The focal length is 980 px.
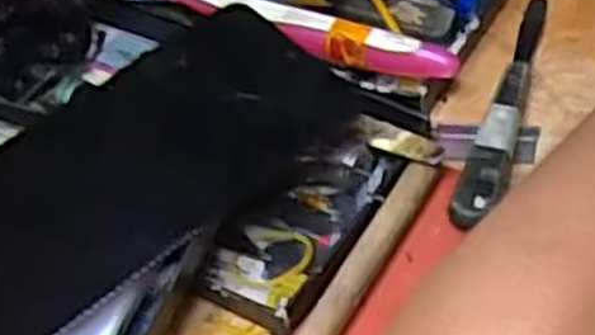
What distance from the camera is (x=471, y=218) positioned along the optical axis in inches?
12.73

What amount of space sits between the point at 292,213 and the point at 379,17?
10.2 cm

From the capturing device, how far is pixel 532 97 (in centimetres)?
37.1

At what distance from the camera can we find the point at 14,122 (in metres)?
0.35

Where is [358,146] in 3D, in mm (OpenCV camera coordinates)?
(22, -7, 345)

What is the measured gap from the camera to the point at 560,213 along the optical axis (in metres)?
0.17

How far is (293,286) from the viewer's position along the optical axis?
1.055 feet

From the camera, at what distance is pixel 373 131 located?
34.8 cm

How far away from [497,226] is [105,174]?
0.17 m

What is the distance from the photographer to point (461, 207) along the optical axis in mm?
325

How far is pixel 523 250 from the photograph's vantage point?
0.562ft

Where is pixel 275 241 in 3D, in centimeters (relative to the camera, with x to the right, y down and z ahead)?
(-0.7, 2.6, 34.3)

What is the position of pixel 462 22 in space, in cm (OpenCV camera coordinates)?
(6.7, -5.9, 39.3)

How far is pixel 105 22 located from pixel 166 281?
161mm

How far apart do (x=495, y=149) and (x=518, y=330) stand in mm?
188

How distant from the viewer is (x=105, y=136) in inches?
12.97

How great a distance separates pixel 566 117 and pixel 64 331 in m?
0.20

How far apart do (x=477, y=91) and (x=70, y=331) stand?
0.597 feet
